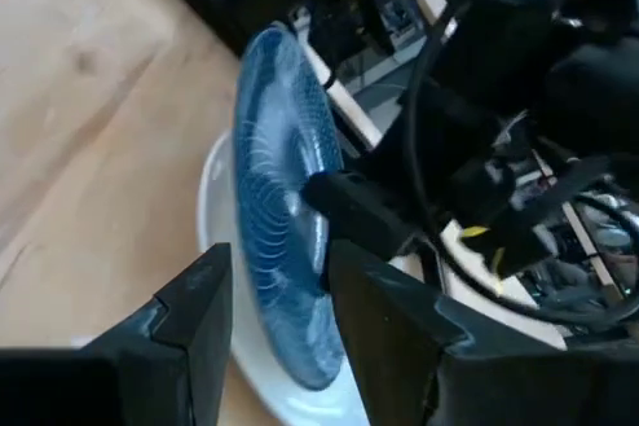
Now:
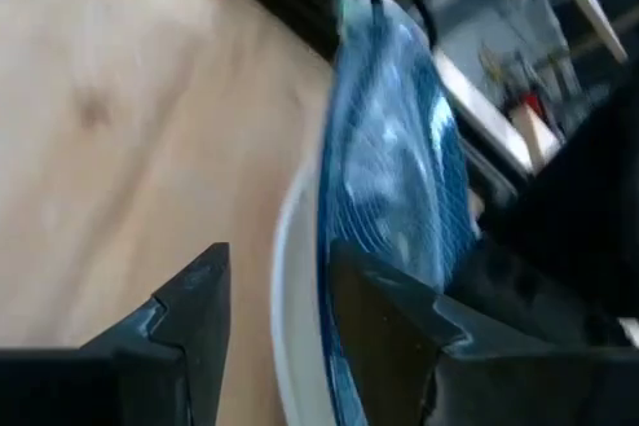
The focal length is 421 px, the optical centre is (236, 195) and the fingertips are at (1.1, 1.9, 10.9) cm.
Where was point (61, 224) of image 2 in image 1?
[54, 125]
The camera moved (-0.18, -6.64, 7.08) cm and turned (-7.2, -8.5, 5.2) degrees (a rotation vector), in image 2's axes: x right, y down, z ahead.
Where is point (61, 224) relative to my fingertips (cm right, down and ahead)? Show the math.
Same point in image 1: (54, 125)
Lens distortion: small
With the camera's turn undone = (54, 125) rotated by (7.2, 8.5, -5.2) degrees = (113, 88)
Parallax in y = 88 - 224 = -136 px
Pixels from centre = 88 - 195 = -107 px
Depth = (focal length * move down - pixels from centre * move ahead) / parallax = (421 * (-6.64) - (-107) * 7.08) / (-136) = (-2795.44 - (-757.56)) / (-136) = -2037.88 / (-136) = 15.0 cm
Right of the camera = (x - centre x) * depth / focal length = (61 - 236) * 15.0 / 421 = -6.2 cm
Down from the camera = (y - centre y) * depth / focal length = (224 - 195) * 15.0 / 421 = 1.0 cm
From the fingertips = (right, down, depth) - fingertips = (-6.2, 1.0, 15.0) - (1.1, 1.9, 10.9) = (-7.3, -0.9, 4.1) cm
Between the fingers? no
